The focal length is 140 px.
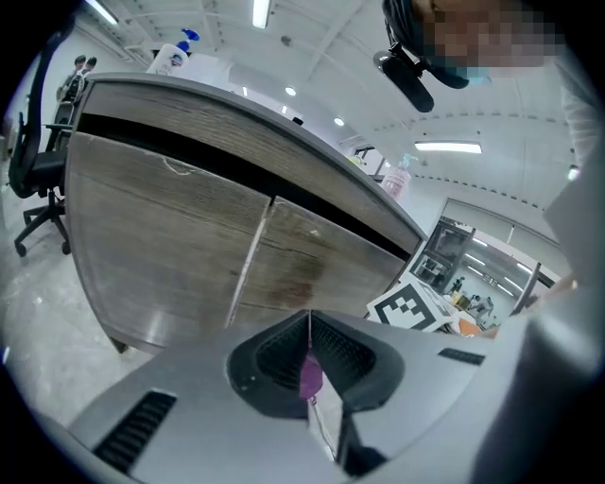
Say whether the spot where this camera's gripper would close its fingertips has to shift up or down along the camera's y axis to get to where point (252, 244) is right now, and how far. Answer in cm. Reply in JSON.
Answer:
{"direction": "up", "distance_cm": 4.8}

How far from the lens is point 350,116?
2.388 m

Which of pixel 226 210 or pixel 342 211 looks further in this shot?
pixel 342 211

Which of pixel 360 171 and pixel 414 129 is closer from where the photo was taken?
pixel 360 171

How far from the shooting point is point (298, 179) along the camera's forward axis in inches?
6.89

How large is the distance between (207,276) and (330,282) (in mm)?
221

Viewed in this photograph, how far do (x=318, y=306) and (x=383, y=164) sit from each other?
6145 mm

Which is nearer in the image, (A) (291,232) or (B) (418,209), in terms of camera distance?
(A) (291,232)

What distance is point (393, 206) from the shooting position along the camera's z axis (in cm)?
23.1

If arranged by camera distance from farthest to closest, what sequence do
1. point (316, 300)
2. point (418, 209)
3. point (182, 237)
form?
1. point (418, 209)
2. point (316, 300)
3. point (182, 237)

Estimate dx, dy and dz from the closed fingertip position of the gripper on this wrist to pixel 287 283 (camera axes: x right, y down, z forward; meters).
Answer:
(-0.037, 0.022, 0.137)

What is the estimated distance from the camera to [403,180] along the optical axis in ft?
1.091

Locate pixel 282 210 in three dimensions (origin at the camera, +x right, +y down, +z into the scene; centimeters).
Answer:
(-3.0, -4.2, 19.1)

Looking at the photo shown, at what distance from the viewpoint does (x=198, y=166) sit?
0.451 ft

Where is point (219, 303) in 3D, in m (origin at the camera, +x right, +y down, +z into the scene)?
(-0.152, 0.114, 0.224)

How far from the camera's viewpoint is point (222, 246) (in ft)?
0.609

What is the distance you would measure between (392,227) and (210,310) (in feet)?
1.275

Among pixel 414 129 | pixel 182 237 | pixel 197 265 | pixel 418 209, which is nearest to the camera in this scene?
pixel 182 237

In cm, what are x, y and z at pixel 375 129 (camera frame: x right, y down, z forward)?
(155.5, -242.2, 246.4)

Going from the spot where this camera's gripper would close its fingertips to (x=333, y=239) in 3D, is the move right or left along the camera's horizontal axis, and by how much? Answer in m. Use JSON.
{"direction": "right", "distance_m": 0.040}

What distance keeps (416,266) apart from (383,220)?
4.051 m

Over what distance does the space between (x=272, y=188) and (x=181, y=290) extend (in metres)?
0.226

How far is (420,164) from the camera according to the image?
8.592 feet

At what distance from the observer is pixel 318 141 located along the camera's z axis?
156 mm

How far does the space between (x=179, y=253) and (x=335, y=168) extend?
253mm

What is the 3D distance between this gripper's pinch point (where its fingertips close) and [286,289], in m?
0.153

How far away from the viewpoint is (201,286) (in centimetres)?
20.0
